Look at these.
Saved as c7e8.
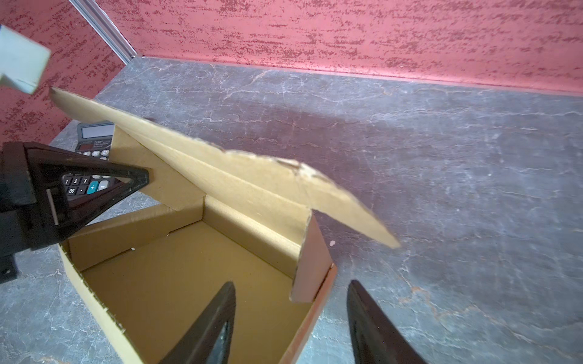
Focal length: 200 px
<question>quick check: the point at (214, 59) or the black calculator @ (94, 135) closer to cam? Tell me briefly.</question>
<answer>That would be the black calculator @ (94, 135).</answer>
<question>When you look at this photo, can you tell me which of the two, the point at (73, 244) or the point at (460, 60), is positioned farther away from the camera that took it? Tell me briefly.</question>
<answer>The point at (460, 60) is farther.</answer>
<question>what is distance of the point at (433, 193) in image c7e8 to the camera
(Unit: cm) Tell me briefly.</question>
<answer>The point at (433, 193) in image c7e8 sits about 25.3 cm away.</answer>
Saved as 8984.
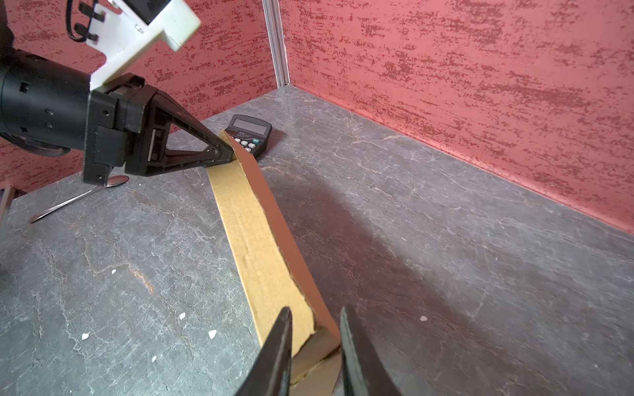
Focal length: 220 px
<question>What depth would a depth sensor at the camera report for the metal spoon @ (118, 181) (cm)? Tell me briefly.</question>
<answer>Depth: 46.3 cm.</answer>
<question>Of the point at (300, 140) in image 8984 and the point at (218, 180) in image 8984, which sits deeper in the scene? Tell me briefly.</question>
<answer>The point at (300, 140) in image 8984 is more distant.</answer>
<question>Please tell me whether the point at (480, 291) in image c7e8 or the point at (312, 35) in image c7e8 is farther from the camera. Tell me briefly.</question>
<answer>I'd go with the point at (312, 35) in image c7e8.</answer>
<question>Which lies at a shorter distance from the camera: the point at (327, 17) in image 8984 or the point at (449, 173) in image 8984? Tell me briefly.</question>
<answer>The point at (449, 173) in image 8984 is closer.</answer>
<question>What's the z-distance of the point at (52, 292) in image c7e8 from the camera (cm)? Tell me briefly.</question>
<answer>It's roughly 29.5 cm from the lens.</answer>
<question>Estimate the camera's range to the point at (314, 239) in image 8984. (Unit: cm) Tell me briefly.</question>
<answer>Somewhere near 33.2 cm.</answer>
